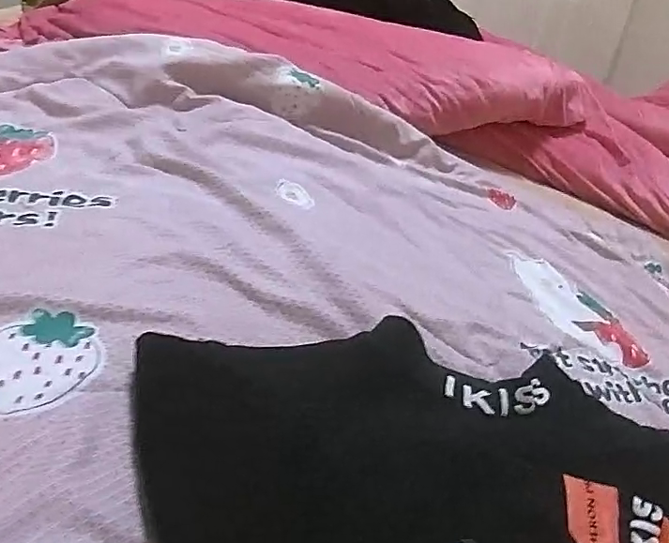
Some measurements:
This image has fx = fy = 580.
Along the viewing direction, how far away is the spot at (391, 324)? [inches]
I'd say 13.5 inches.
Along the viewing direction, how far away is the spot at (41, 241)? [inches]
I'd say 12.8 inches.
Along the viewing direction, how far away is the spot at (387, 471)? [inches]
I'd say 9.8 inches.
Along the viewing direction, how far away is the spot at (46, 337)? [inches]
I'd say 10.1 inches.
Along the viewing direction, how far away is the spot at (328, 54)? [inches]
I'd say 30.6 inches.
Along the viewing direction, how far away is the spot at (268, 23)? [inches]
I'd say 32.5 inches.
